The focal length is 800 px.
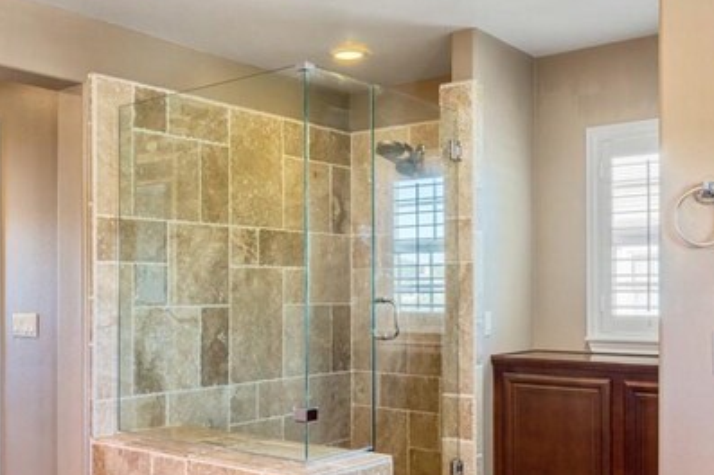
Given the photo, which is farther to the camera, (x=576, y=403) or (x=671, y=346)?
(x=576, y=403)

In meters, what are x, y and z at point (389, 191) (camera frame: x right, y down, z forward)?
(0.16, -0.23, 4.14)

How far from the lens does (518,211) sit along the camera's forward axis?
14.4 feet

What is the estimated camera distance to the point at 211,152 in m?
4.09

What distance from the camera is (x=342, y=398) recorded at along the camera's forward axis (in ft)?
12.4

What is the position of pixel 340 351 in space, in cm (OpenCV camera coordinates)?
(-8, 56, 390)

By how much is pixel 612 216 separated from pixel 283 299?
1790 millimetres

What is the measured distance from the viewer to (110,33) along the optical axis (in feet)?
12.5

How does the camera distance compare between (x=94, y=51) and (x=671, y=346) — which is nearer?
(x=671, y=346)

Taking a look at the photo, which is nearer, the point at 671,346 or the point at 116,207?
the point at 671,346

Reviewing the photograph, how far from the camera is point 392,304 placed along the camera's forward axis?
408 centimetres

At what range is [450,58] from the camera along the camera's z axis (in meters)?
4.56

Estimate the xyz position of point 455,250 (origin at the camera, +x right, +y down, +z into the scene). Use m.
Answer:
(0.49, 0.07, 4.00)

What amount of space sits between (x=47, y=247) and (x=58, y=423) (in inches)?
35.2

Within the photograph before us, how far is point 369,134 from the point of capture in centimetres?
402

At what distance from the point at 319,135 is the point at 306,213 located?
1.37ft

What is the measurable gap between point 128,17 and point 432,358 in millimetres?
2215

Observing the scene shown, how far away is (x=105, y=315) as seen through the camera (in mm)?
3639

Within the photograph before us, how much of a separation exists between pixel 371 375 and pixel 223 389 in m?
0.77

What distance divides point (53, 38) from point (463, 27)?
195 centimetres

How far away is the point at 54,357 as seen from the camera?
3.89m
